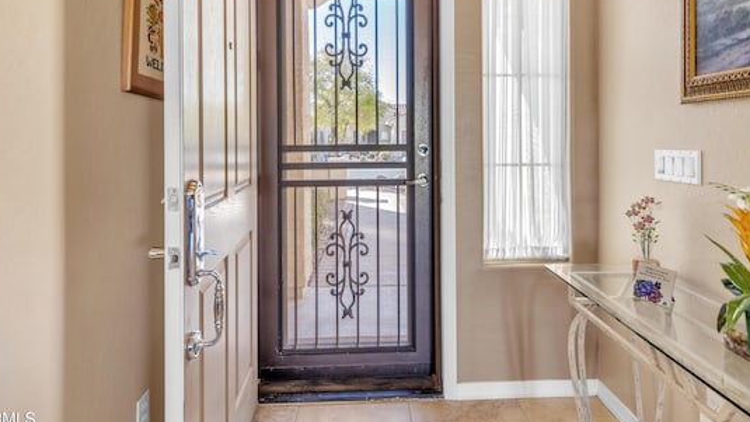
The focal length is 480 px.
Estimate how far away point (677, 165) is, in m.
1.705
